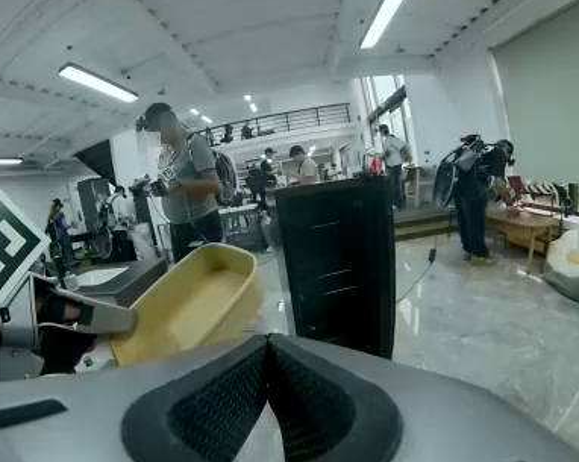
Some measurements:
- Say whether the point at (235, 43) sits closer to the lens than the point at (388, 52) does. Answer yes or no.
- Yes.
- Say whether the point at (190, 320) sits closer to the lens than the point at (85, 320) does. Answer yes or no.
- No.
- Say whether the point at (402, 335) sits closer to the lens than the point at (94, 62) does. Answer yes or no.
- Yes.
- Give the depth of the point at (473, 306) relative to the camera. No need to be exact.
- It's about 1.5 meters away.
